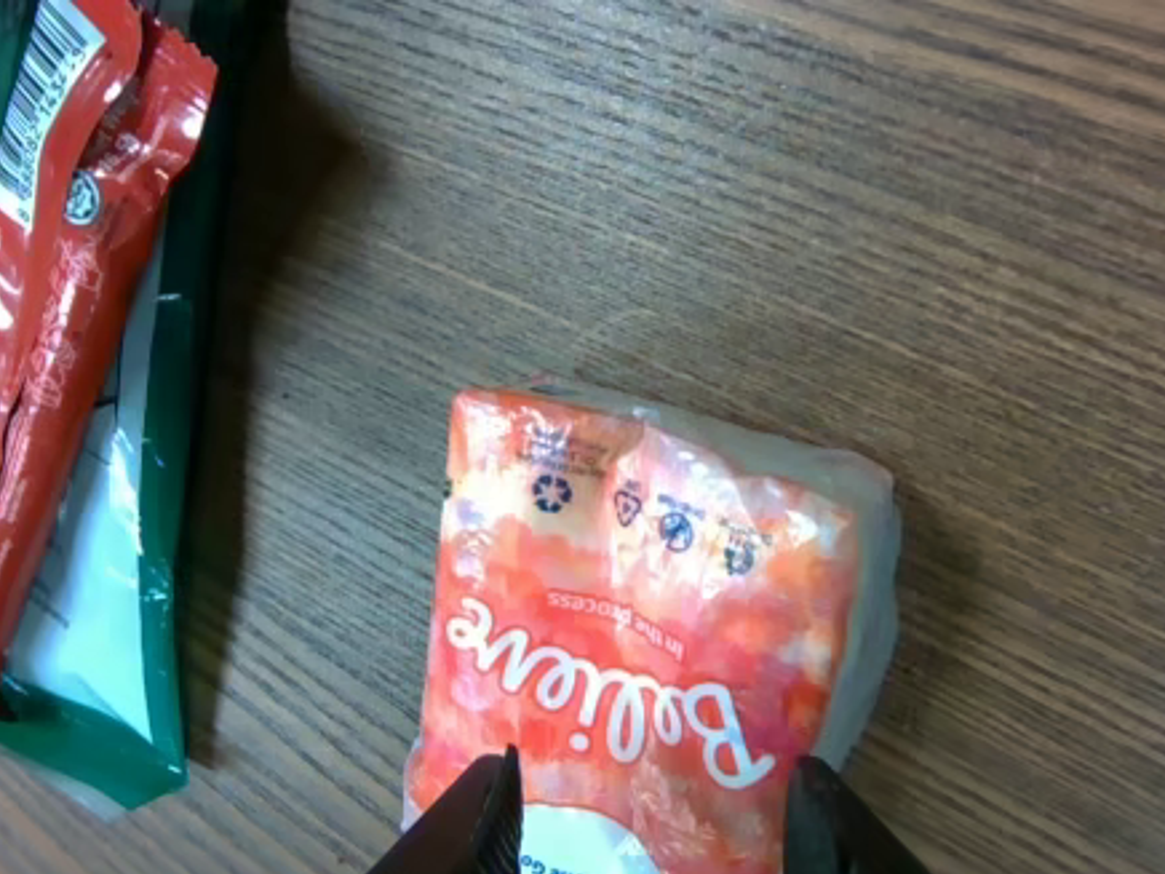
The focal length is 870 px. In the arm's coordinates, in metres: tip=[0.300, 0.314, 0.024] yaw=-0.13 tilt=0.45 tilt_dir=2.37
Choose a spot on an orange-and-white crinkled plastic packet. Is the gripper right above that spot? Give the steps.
Orange-and-white crinkled plastic packet: pixel (663, 640)
Where the gripper would land: (673, 765)
Offset right in the picture: about -0.001 m
Offset up in the picture: about 0.015 m
Picture right, in the arm's axes = (cos(yaw), sin(yaw)) = (cos(-0.13), sin(-0.13)) = (0.992, -0.130)
Picture up, in the arm's axes = (-sin(yaw), cos(yaw)) = (0.130, 0.992)
Move = offset right * picture right + offset up * picture up = -0.001 * (0.992, -0.130) + 0.015 * (0.130, 0.992) = (0.001, 0.015) m
Target = tip + move = (0.300, 0.314) + (0.001, 0.015) = (0.301, 0.329) m
Length of the move = sqrt(0.001^2 + 0.015^2) = 0.015 m
Lined up (within 0.02 m)? 0.015 < 0.02, so yes
